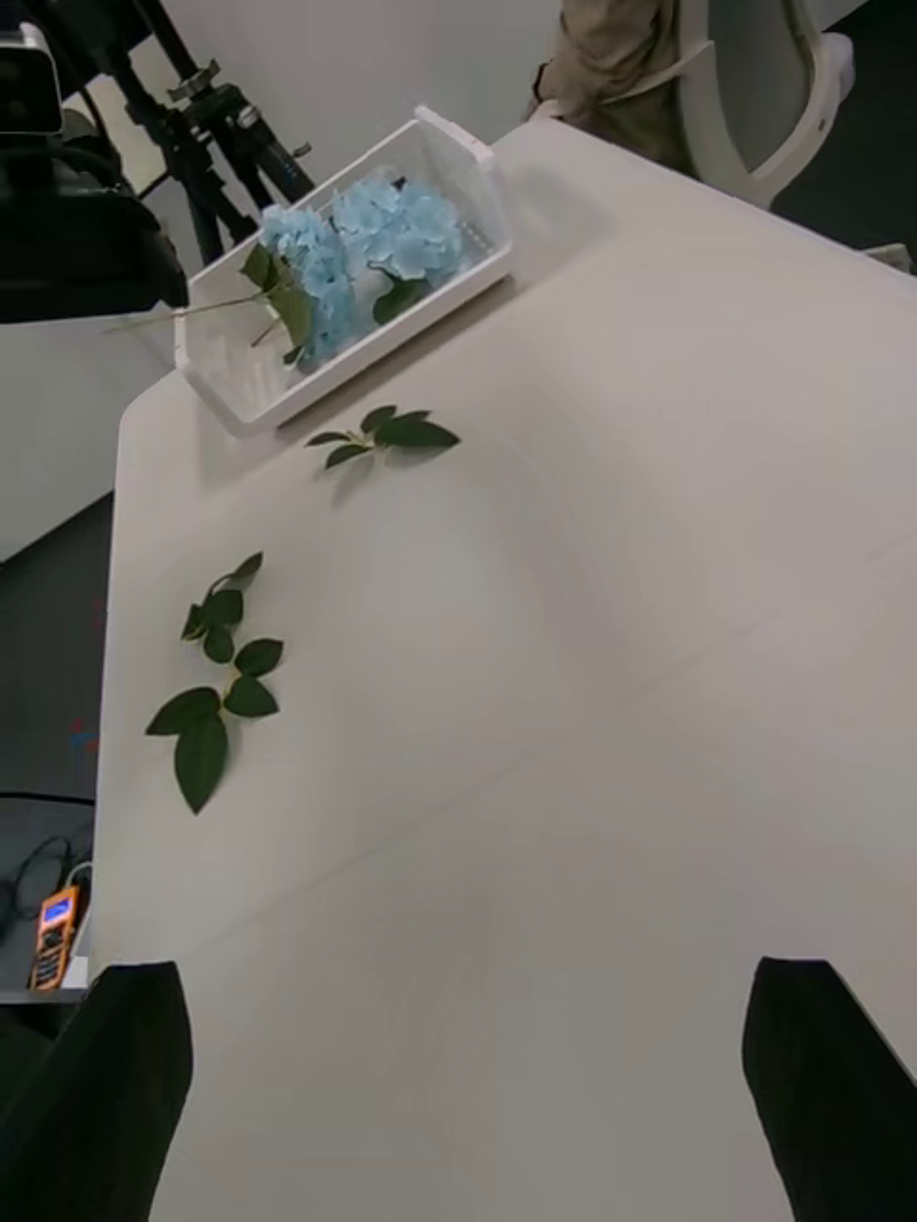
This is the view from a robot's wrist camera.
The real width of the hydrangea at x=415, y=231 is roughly 10cm.
